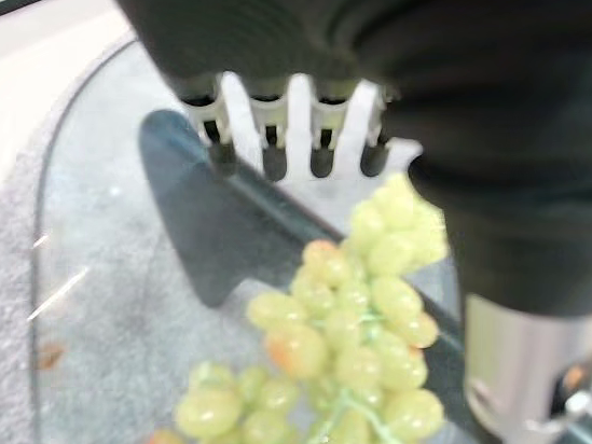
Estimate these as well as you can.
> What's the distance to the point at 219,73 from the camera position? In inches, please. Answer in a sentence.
The range from the camera to the point at 219,73 is 4.0 in.
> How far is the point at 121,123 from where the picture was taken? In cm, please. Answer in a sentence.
The point at 121,123 sits 31.9 cm from the camera.
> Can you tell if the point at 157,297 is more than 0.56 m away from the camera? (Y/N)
N.
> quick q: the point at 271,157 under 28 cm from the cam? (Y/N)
Y.
